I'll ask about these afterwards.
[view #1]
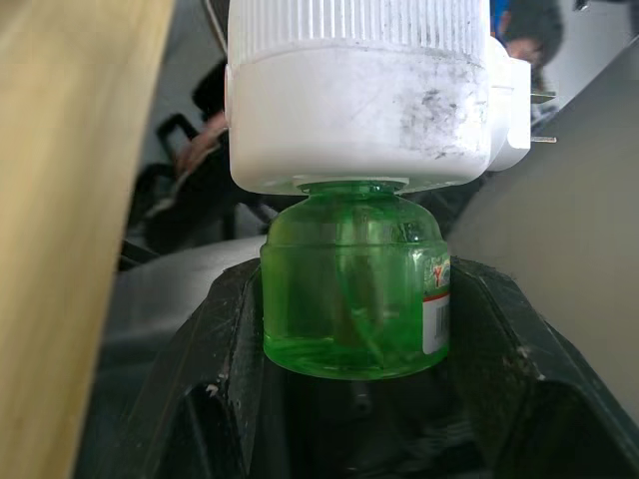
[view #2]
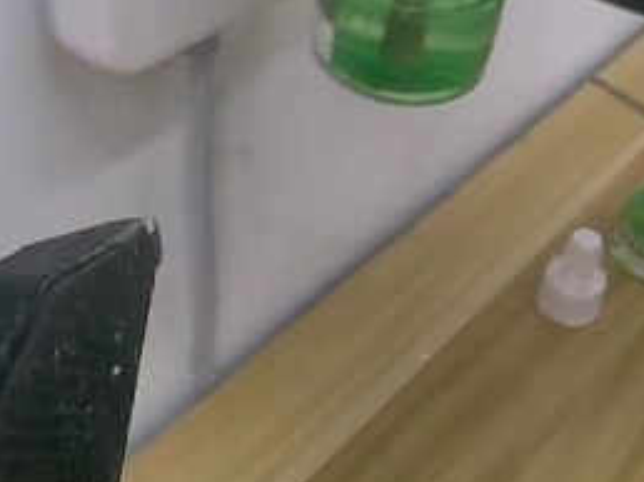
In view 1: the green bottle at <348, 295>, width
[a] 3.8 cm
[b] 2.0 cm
[a] 3.8 cm
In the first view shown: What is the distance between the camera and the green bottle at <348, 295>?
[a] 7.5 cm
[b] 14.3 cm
[a] 7.5 cm
